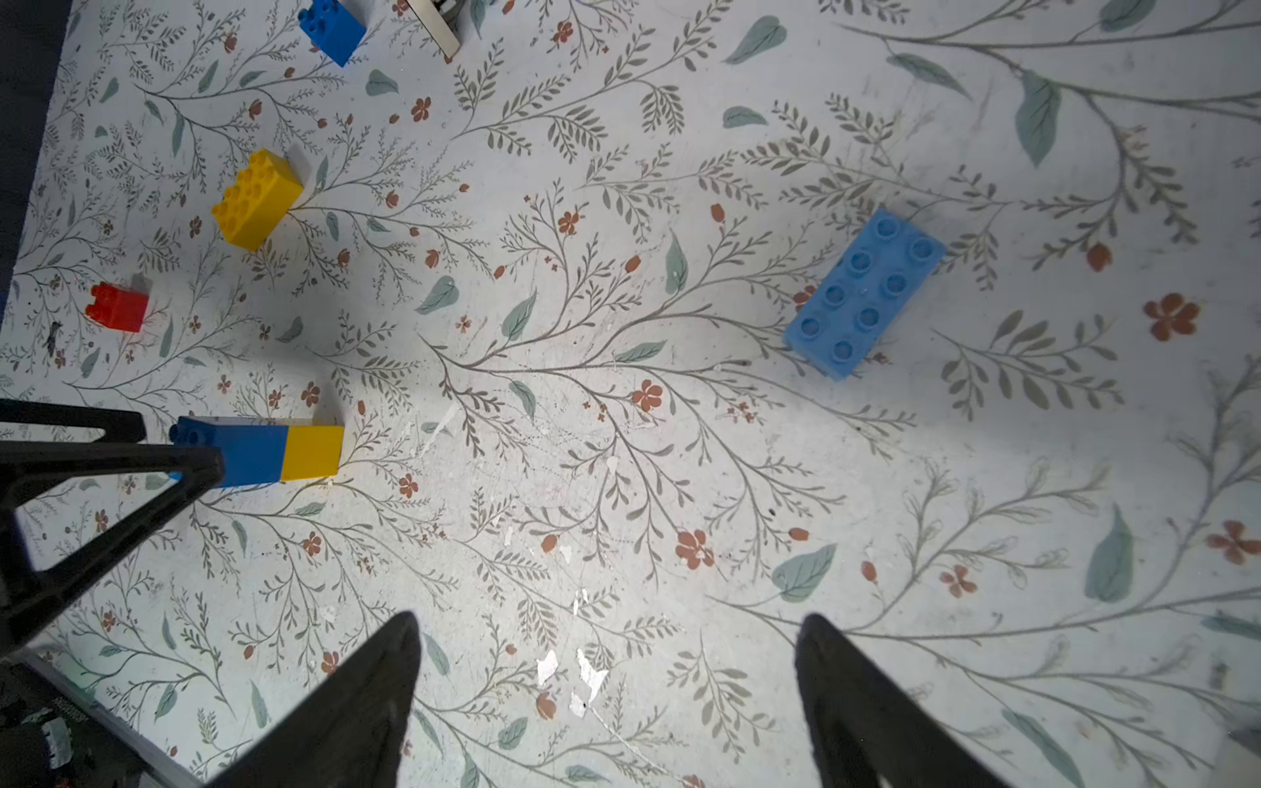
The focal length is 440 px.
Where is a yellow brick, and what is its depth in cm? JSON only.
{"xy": [257, 199], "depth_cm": 31.8}
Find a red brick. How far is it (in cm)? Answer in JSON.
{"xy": [116, 308], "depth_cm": 36.4}
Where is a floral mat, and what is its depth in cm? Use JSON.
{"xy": [283, 546], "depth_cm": 30.8}
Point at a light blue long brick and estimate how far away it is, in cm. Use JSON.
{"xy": [863, 295], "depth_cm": 19.0}
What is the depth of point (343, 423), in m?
0.30
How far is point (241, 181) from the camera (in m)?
0.32
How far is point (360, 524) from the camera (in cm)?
28.8
